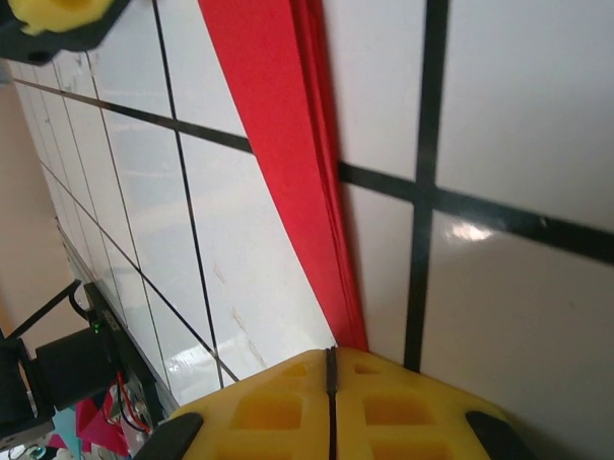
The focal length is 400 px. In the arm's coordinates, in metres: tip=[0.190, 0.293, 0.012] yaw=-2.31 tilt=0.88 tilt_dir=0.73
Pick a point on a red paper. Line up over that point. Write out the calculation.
Red paper: at (265, 18)
Going straight down, the gripper lands at: (347, 362)
Gap right in the picture ≈ -0.016 m
Gap up in the picture ≈ 0.074 m
Picture right, in the arm's axes = (cos(yaw), sin(yaw)) = (cos(-2.31), sin(-2.31)) = (-0.674, -0.739)
Picture up, in the arm's axes = (-sin(yaw), cos(yaw)) = (0.739, -0.674)
Move = gap right × picture right + gap up × picture up = -0.016 × (-0.674, -0.739) + 0.074 × (0.739, -0.674) = (0.065, -0.038) m
New position = tip + move = (0.190, 0.293) + (0.065, -0.038) = (0.255, 0.255) m
Length of the move = √(0.065² + (-0.038)²) = 0.075 m
Already lined up (within 0.02 m)? 0.075 ≥ 0.02, so no
